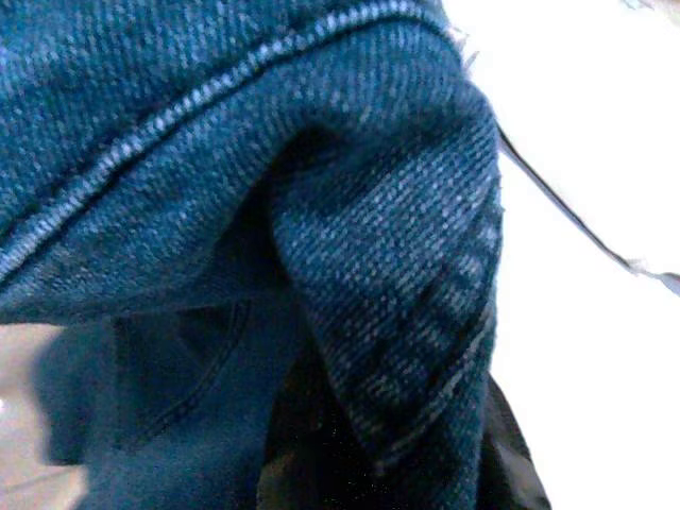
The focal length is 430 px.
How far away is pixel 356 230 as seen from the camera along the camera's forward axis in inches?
2.18

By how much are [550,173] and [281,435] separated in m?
0.184

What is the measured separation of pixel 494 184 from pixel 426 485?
0.041 metres

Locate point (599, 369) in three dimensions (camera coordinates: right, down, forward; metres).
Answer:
(0.108, 0.048, 0.173)

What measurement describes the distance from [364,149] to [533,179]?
6.86 inches

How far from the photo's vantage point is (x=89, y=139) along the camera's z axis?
5.4 centimetres

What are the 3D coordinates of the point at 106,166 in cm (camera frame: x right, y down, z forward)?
(-2.9, -1.1, 5.4)

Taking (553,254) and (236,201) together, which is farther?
(553,254)

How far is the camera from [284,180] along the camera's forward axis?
58mm

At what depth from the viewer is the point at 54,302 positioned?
63mm

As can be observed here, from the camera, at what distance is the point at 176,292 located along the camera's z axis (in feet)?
0.222

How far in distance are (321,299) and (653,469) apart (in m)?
0.185

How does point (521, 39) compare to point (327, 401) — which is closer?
point (327, 401)

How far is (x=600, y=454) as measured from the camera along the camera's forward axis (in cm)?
15.3

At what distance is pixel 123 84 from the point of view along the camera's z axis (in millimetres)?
53

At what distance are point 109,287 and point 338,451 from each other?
4.0 cm

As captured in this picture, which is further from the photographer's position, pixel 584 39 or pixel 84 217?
pixel 584 39

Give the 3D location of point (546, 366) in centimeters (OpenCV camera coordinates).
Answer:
(7.8, 4.2, 15.7)

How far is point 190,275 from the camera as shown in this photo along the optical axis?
0.065m

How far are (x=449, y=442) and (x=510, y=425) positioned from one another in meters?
0.015

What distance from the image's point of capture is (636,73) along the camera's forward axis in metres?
0.209
